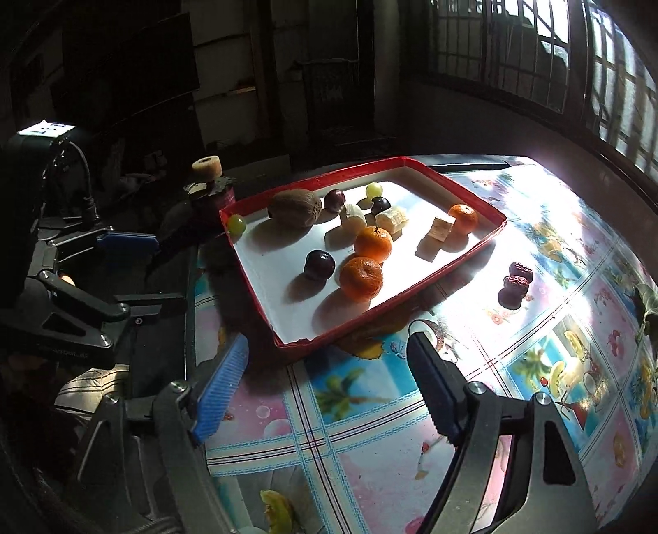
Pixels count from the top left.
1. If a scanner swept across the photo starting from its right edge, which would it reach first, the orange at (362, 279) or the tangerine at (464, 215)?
the tangerine
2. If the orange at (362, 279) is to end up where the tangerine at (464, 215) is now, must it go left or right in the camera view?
right
